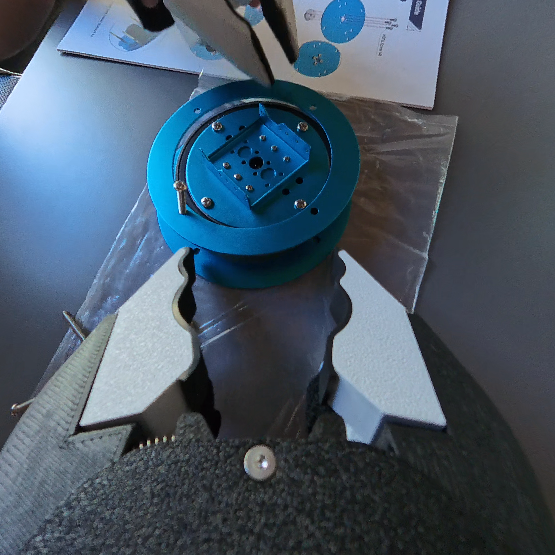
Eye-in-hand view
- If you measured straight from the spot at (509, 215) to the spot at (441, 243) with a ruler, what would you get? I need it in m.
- 0.044 m.
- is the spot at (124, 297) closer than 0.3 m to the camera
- Yes.
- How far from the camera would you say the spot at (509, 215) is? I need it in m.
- 0.162 m.
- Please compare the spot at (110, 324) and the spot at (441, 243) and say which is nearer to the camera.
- The spot at (110, 324).
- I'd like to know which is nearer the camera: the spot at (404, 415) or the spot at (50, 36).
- The spot at (404, 415).
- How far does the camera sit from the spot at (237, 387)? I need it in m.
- 0.138 m.
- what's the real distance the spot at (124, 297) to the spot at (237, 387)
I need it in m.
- 0.082 m.
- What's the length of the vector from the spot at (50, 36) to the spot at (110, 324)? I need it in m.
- 0.278 m.
